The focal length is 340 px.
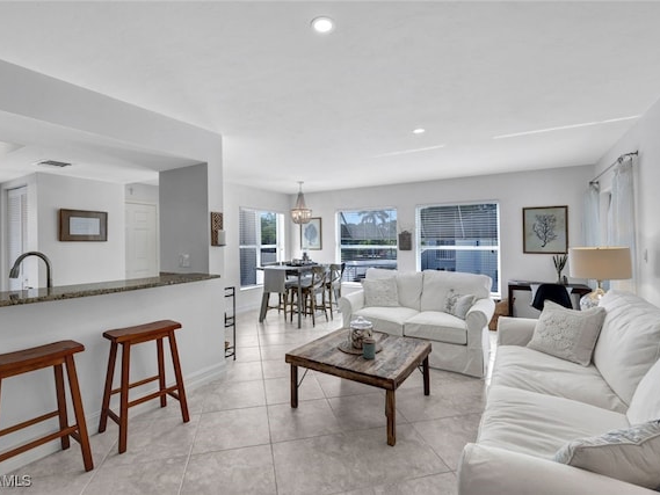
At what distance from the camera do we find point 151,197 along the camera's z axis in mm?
5263

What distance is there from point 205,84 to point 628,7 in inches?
91.4

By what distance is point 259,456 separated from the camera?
80.8 inches

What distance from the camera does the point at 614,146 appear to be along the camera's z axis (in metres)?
3.85

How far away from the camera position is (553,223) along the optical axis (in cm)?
506

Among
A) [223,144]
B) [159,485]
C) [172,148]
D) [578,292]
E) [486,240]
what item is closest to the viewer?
[159,485]

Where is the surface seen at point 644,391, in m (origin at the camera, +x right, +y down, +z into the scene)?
(1.44, 0.66, 1.57)

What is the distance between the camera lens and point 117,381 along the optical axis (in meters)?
2.55

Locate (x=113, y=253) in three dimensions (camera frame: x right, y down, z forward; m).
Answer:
(-2.94, 0.08, 4.46)

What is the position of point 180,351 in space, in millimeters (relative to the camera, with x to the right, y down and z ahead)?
(-1328, 925, 2938)

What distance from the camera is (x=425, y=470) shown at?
6.34ft

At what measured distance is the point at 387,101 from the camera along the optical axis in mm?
2599

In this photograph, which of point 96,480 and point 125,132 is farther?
point 125,132

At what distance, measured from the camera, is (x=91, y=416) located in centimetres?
231

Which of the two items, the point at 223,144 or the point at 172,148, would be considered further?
the point at 223,144

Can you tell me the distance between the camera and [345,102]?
2613 millimetres

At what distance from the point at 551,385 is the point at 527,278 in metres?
3.66

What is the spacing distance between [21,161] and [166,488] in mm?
3454

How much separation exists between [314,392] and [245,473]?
1.08 metres

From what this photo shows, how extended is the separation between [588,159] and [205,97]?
4828 millimetres

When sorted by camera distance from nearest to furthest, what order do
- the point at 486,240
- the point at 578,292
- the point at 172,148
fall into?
the point at 172,148, the point at 578,292, the point at 486,240

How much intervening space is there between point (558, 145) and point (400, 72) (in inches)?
107

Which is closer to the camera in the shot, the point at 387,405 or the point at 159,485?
the point at 159,485
